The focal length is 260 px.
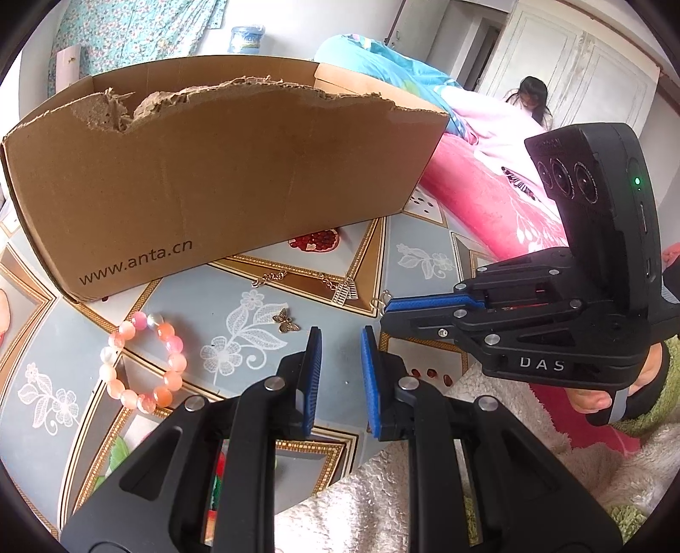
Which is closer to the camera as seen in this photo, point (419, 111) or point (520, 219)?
point (419, 111)

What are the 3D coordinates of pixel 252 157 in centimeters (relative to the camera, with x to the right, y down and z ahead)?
(-4.5, -5.7, 11.7)

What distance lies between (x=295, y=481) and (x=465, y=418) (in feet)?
0.260

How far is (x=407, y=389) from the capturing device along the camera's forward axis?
0.075 m

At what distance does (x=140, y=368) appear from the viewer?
96 millimetres

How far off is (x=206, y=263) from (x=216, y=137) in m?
0.084

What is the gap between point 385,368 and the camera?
89 millimetres

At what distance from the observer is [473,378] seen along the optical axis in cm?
15.1

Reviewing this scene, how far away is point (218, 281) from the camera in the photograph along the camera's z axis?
0.146 m

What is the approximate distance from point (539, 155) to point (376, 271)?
0.138m

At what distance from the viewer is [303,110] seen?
11.2 cm

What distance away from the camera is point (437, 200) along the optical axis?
310mm

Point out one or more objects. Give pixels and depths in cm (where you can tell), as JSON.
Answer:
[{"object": "flowered curtain", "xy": [127, 30]}, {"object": "pink plush blanket", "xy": [488, 199], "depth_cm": 32.0}, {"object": "fleecy white throw", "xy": [382, 501]}, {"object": "torn cardboard box", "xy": [221, 179], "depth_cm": 11.5}]

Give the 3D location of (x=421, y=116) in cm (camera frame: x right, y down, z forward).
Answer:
(5.9, -11.4, 16.3)

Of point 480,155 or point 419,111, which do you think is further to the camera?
point 480,155

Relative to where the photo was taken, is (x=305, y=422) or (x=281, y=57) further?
(x=281, y=57)

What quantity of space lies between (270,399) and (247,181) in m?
0.107

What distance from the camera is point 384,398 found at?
0.075 m
